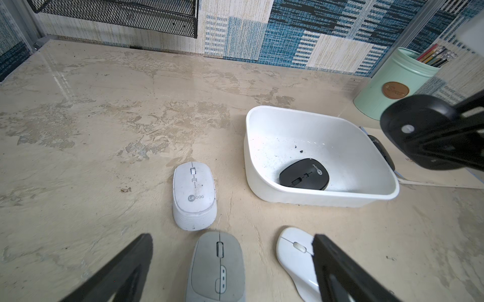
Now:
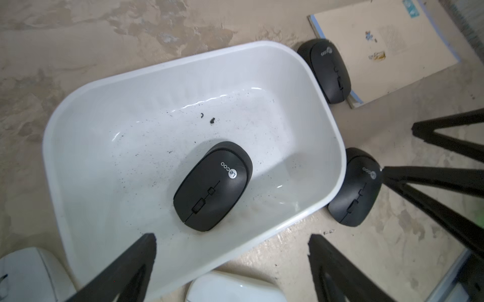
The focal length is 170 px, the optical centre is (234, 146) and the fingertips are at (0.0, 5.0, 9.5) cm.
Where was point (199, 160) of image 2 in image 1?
[297, 160]
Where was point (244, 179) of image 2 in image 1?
[326, 179]
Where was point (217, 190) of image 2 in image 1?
[310, 176]
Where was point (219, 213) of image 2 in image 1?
[312, 188]
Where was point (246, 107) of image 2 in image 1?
[321, 153]
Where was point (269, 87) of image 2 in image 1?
[336, 148]
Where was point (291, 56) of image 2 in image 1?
[355, 127]
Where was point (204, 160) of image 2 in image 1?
[301, 160]
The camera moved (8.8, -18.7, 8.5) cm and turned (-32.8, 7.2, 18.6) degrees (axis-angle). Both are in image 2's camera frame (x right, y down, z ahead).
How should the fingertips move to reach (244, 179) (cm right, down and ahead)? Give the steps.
Same point in image 1: (326, 179)
Lens distortion: small
Corrected for the turn = (326, 179) rotated by (32.8, -7.2, -18.6) degrees = (297, 50)
Parallax in y = 50 - 179 = -129 px
Pixels from centre = 50 - 146 = -96 px
Depth = (focal length * move down - pixels from centre * move ahead) / parallax = (170 * (-18.7) - (-96) * 8.5) / (-129) = (-3179 - (-816)) / (-129) = -2363 / (-129) = 18.3 cm
Right of the camera: about 1.1 cm
Down from the camera: about 3.3 cm
From the fingertips = (right, down, depth) - fingertips = (1.1, 3.3, 18.3) - (0.0, 5.0, 9.5) = (1.1, -1.7, 8.8) cm
Between the fingers? no
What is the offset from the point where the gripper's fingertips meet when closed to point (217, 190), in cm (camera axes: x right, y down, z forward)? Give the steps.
Same point in image 1: (310, 176)
Lens distortion: small
Corrected for the turn = (310, 176) rotated by (32.8, -7.2, -18.6) degrees = (281, 52)
Parallax in y = 52 - 190 = -138 px
Pixels from centre = 52 - 146 = -94 px
Depth = (focal length * move down - pixels from centre * move ahead) / parallax = (170 * (-18.7) - (-94) * 8.5) / (-138) = (-3179 - (-799)) / (-138) = -2380 / (-138) = 17.2 cm
Right of the camera: about -1.7 cm
Down from the camera: about 4.2 cm
From the fingertips = (right, down, depth) - fingertips = (-1.7, 4.2, 17.2) - (0.0, 5.0, 9.5) = (-1.7, -0.8, 7.7) cm
Between the fingers? no
